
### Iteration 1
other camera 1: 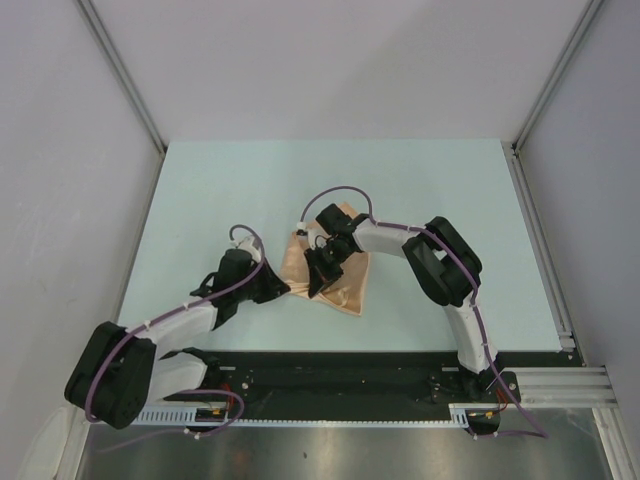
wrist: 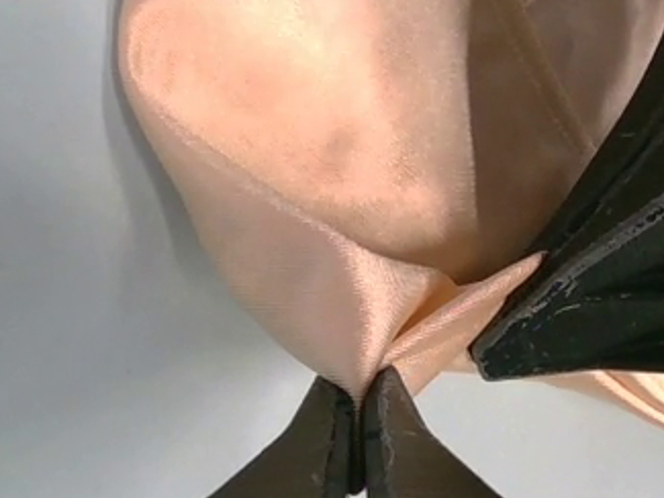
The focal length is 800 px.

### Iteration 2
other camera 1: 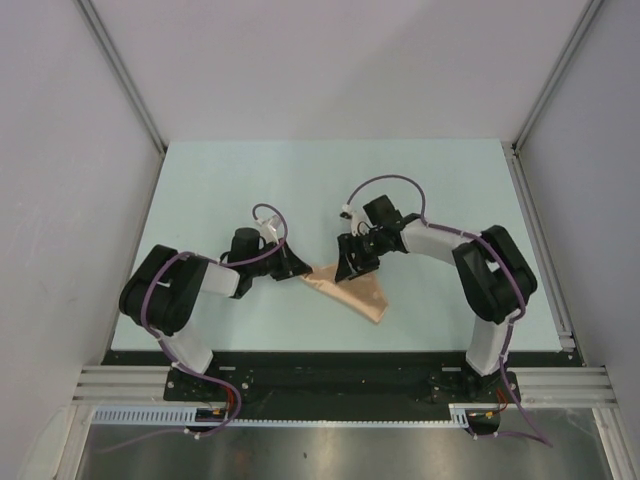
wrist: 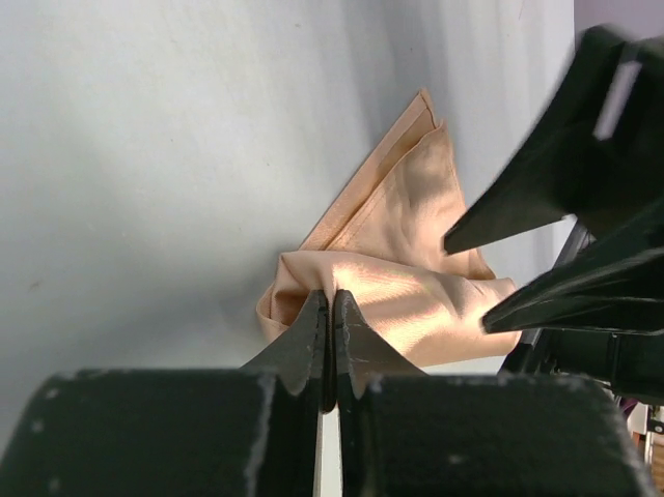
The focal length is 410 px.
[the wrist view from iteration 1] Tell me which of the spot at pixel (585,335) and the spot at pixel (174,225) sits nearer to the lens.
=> the spot at pixel (174,225)
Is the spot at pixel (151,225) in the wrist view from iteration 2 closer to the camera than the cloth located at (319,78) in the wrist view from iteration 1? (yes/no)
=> yes
